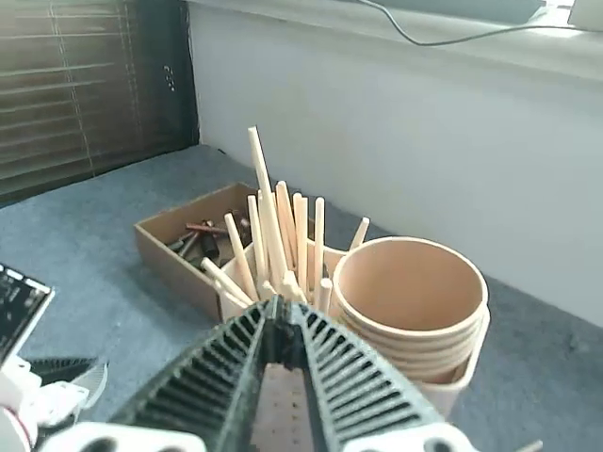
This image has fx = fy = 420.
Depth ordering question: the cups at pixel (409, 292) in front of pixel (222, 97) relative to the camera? Yes
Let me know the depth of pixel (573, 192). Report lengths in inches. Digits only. 15.7
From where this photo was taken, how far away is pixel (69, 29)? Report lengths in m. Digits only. 0.577
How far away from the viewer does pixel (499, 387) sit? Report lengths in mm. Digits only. 376
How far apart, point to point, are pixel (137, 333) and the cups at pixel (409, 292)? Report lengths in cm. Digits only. 27.7
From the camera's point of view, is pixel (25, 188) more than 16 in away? Yes
